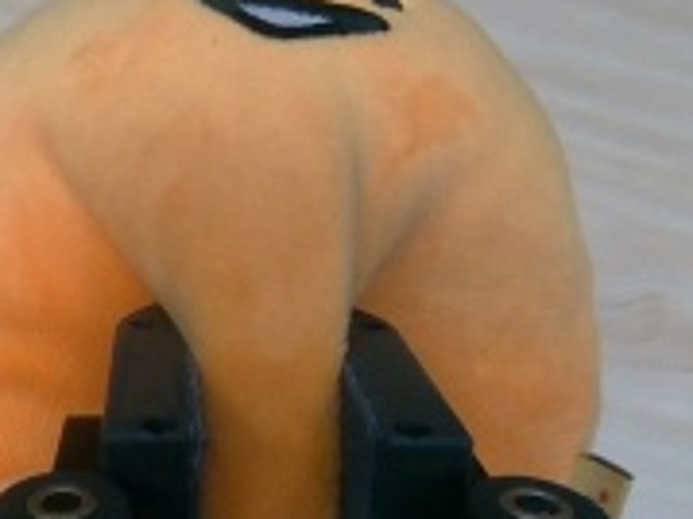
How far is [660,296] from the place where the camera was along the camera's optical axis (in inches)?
10.98

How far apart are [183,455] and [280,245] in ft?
0.106

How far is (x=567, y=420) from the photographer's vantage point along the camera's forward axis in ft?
0.425

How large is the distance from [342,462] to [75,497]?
0.032 meters

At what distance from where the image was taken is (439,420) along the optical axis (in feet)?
0.274

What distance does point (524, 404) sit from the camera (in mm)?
127

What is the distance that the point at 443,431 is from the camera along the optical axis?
3.19 inches

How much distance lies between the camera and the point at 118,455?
2.89 inches

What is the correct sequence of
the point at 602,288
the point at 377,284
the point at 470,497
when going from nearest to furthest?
the point at 470,497 < the point at 377,284 < the point at 602,288

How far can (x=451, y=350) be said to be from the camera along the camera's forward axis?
125mm

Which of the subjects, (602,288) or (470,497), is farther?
(602,288)

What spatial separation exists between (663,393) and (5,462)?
0.202m

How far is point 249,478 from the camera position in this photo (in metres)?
0.092

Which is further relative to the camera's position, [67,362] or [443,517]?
[67,362]

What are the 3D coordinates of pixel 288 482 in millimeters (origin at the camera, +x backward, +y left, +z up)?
(-92, 6, -25)

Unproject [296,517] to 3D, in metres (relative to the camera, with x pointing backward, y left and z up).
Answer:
(-0.092, 0.006, -0.028)

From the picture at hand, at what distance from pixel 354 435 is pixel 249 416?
0.52 inches

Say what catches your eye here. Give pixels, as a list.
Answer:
- plush toy [257, 222]
